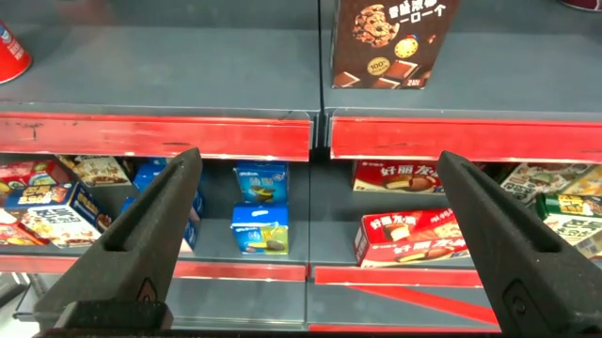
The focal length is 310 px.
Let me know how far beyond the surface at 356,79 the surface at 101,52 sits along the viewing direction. Around 4.8 cm deeper.
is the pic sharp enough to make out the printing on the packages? Yes, the larger printing is readable, though the finer text is soft.
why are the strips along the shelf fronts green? They aren't green, the strips along the shelf fronts are red.
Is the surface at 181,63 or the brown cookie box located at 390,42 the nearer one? I'd say the brown cookie box located at 390,42.
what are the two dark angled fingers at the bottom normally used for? They're gripper fingers, used for grasping and holding objects.
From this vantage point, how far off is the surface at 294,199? I'd say 67.8 cm.
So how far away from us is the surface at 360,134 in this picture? Its depth is about 28.4 cm.
